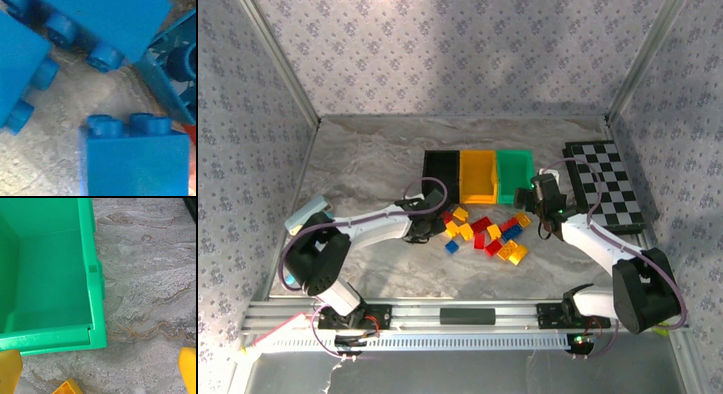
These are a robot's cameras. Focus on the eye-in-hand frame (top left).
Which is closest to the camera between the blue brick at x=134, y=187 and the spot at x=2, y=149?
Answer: Pretty sure it's the blue brick at x=134, y=187.
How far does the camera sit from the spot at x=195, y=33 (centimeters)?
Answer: About 10.5 centimeters from the camera.
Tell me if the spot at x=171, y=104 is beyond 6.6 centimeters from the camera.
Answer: Yes
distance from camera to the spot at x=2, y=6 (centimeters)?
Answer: I'd estimate 10.5 centimeters.
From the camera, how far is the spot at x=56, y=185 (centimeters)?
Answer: Roughly 10.9 centimeters.
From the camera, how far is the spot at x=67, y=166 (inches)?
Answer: About 4.3 inches from the camera.
